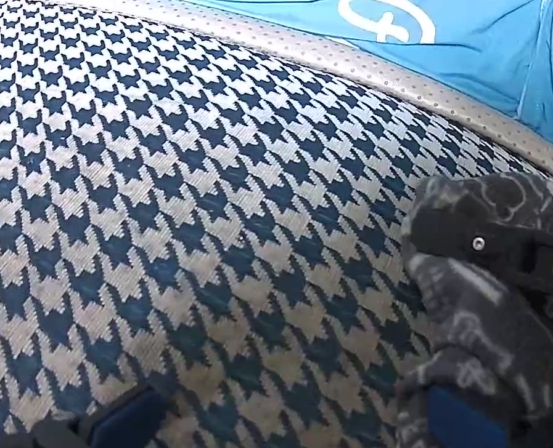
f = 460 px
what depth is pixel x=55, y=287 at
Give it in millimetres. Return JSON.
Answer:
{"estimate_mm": 168}
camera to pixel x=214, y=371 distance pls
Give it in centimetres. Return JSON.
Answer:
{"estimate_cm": 15.9}
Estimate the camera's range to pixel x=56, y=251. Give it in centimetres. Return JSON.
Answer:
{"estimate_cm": 18.0}
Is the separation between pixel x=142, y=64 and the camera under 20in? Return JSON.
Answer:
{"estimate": true}
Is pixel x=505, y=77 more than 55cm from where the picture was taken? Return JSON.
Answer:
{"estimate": false}
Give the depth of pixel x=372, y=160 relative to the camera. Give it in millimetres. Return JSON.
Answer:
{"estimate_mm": 251}
